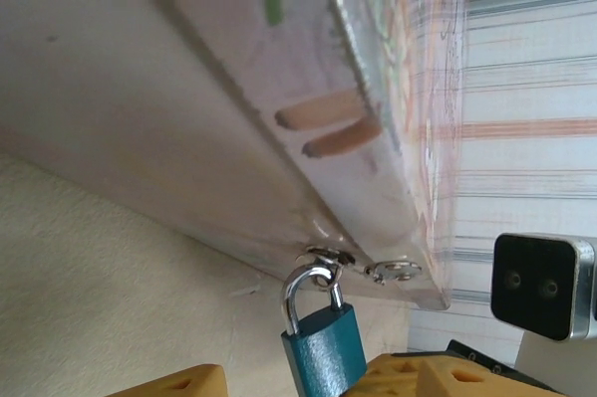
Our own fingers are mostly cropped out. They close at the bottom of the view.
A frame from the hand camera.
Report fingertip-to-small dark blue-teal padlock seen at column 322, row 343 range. From the fingertips, the distance to the small dark blue-teal padlock seen at column 322, row 343 comes to 2.2 centimeters.
